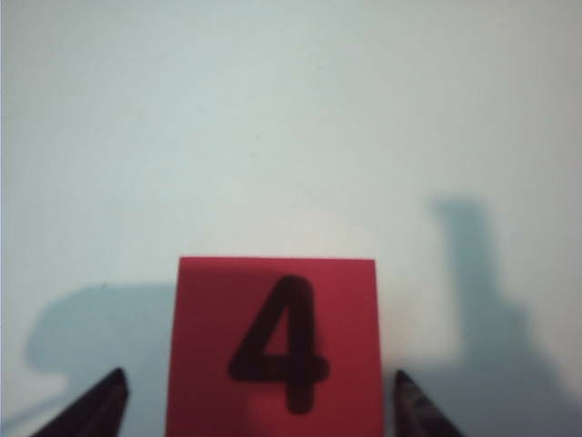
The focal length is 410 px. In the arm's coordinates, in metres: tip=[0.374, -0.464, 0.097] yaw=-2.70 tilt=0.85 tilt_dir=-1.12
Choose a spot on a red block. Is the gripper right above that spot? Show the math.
Red block: at (275, 346)
Going straight down, the gripper lands at: (258, 385)
Gap right in the image: about 0.004 m
Gap up in the image: about 0.008 m
Image right, in the arm's axes = (cos(yaw), sin(yaw)) = (cos(-2.70), sin(-2.70)) = (-0.904, -0.427)
Image up, in the arm's axes = (-sin(yaw), cos(yaw)) = (0.427, -0.904)
Move = gap right * image right + gap up * image up = 0.004 * (-0.904, -0.427) + 0.008 * (0.427, -0.904) = (0.000, -0.009) m
Target = tip + move = (0.374, -0.464) + (0.000, -0.009) = (0.374, -0.473) m
Length of the move = sqrt(0.000^2 + (-0.009)^2) = 0.009 m
Lined up (within 0.02 m)? 0.009 < 0.02, so yes
